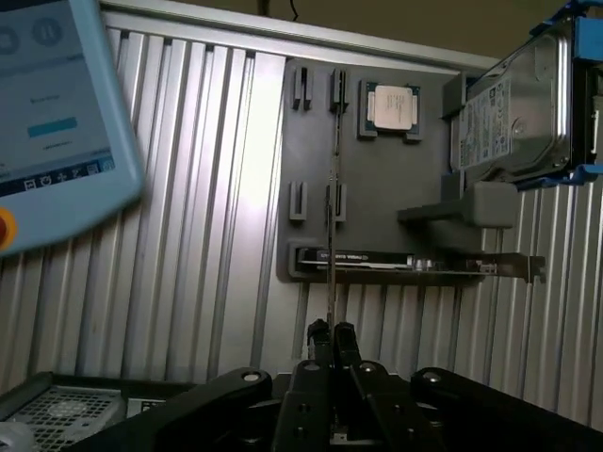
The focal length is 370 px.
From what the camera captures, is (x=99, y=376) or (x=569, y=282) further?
(x=569, y=282)

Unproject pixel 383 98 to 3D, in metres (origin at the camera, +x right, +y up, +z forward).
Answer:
(0.080, 0.127, 0.357)

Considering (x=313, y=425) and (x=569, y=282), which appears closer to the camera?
(x=313, y=425)

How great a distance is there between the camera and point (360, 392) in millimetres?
97

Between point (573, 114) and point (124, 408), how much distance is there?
0.404m

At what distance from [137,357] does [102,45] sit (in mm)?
274

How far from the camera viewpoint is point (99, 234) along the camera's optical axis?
34.1cm

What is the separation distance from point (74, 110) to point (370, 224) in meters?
0.279

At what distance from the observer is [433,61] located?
38.8 centimetres

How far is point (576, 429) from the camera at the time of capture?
0.077m

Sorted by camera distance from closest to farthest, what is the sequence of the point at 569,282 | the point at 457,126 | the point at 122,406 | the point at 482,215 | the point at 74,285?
the point at 482,215 → the point at 122,406 → the point at 74,285 → the point at 457,126 → the point at 569,282

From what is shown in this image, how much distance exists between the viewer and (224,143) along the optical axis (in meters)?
0.357

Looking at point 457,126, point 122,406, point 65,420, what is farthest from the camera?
point 457,126

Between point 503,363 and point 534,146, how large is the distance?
239mm

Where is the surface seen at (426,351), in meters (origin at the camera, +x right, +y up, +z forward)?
(0.127, -0.123, 0.372)

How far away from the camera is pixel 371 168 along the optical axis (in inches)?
14.39

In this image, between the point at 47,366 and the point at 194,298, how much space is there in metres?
0.141

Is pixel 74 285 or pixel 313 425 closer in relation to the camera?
pixel 313 425

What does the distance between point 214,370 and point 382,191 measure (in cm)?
23.6

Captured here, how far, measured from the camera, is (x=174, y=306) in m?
0.346

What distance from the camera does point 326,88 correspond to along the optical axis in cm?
36.5

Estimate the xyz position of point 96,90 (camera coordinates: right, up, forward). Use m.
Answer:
(-0.170, 0.116, 0.306)

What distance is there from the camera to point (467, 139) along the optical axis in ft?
1.106
